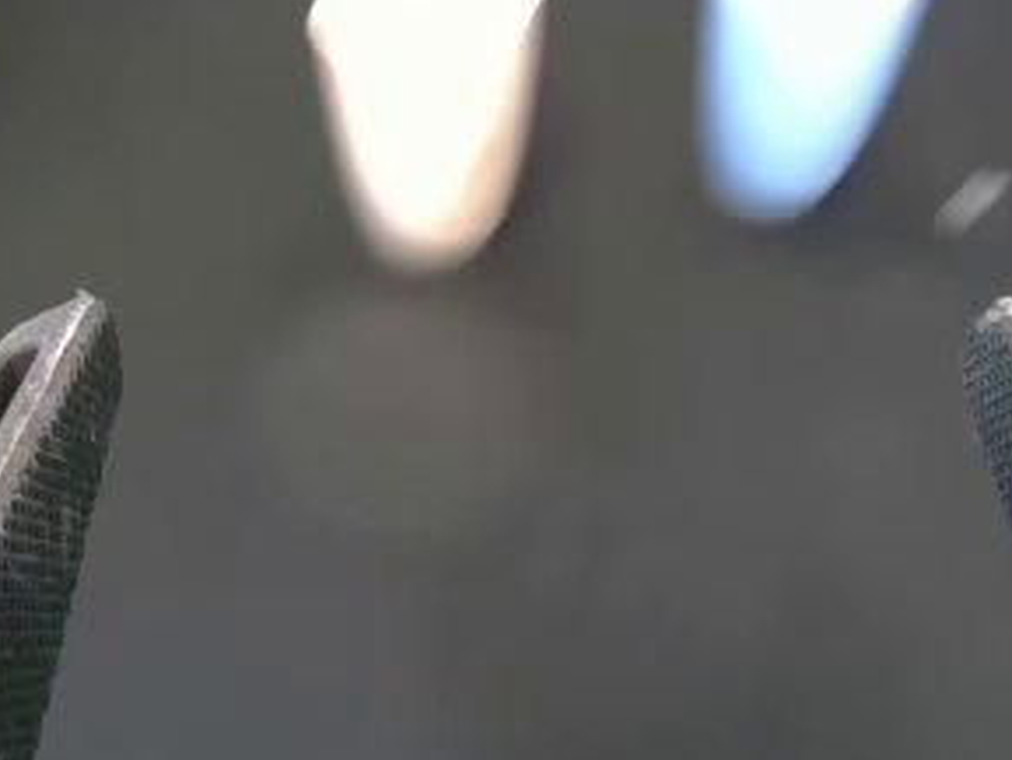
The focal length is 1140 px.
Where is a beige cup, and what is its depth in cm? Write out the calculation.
Pixel: (428, 78)
Edge pixels: (316, 79), (532, 108)
Span in pixels = sqrt((532 - 316)^2 + (108 - 79)^2) = 218 px
Actual span: about 7.9 cm
Distance = focal length * actual span / span in pixels = 1140 * 7.9 / 218 = 41.3 cm
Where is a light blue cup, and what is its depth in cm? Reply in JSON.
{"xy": [817, 50], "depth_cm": 40.6}
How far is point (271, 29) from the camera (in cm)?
59.5
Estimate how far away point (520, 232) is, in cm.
47.4
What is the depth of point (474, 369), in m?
0.422
